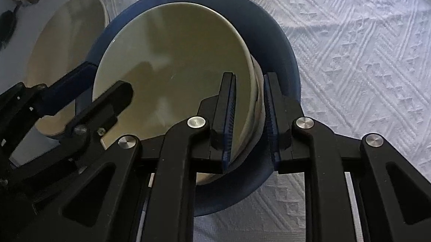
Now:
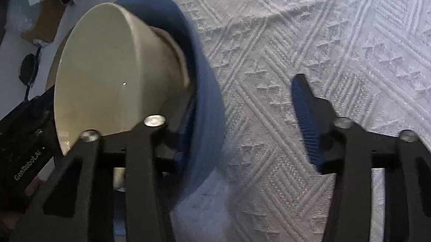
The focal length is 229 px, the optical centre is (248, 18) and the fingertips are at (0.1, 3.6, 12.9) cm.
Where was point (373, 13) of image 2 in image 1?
[374, 40]
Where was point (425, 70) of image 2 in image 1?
[405, 86]
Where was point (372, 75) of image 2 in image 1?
[370, 84]
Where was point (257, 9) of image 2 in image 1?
[285, 19]
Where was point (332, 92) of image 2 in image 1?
[342, 93]
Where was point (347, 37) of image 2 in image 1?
[355, 55]
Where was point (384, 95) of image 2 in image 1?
[377, 99]
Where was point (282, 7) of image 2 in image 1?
[306, 22]
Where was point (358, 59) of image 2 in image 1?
[361, 71]
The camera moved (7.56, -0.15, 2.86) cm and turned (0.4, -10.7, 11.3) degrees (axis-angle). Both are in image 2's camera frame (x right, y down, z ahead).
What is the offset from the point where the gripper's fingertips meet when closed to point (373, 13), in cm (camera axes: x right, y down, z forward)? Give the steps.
Match in image 1: (374, 40)
Lens distortion: too large to triangulate
Depth by eye ≈ 15.5 cm
Right of the camera ≈ 9.5 cm
Down from the camera ≈ -0.4 cm
From the fingertips = (right, down, depth) - fingertips = (9.5, -0.4, 15.5) - (0.1, 3.6, 12.9) = (9.4, -4.0, 2.6) cm
Between the fingers? no
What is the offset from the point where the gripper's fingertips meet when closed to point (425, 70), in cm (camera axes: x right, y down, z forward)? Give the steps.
Match in image 1: (405, 86)
Lens distortion: too large to triangulate
Depth by eye ≈ 11.5 cm
Right of the camera ≈ 11.8 cm
Down from the camera ≈ 3.5 cm
From the fingertips = (right, down, depth) - fingertips = (11.8, 3.5, 11.5) - (0.1, 3.6, 12.9) = (11.7, -0.1, -1.4) cm
Between the fingers? no
